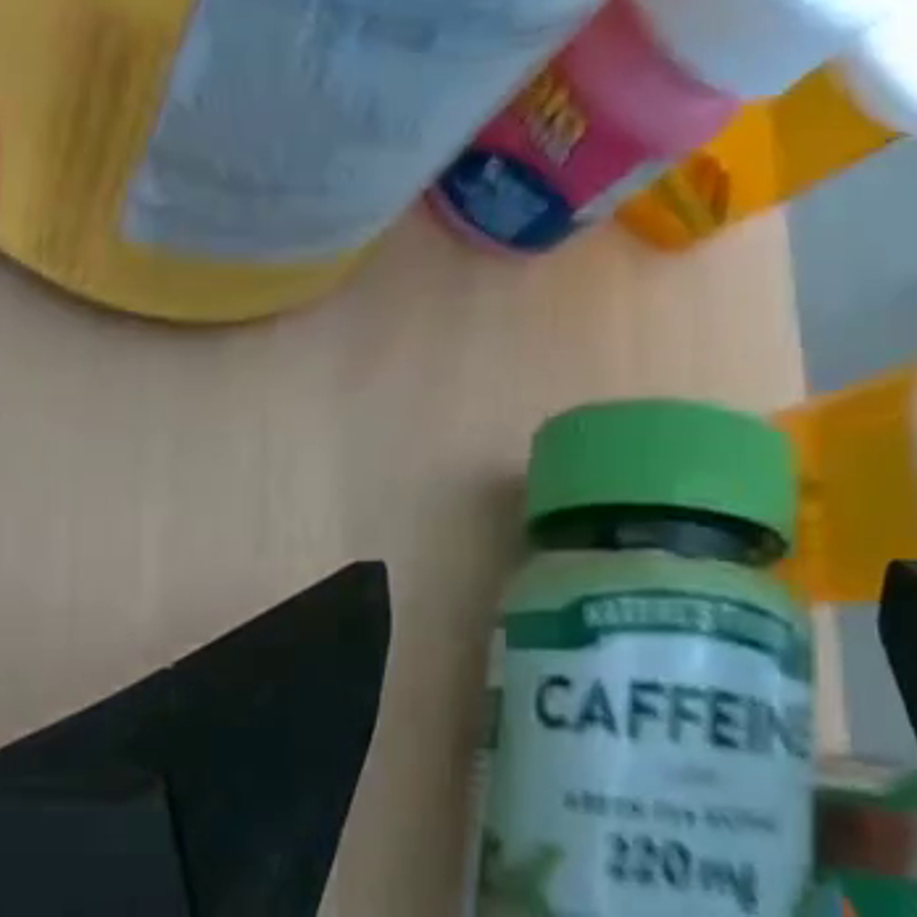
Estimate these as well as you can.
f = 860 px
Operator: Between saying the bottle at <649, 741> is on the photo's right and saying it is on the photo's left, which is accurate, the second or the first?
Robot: the first
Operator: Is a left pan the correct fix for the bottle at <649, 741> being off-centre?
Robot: no
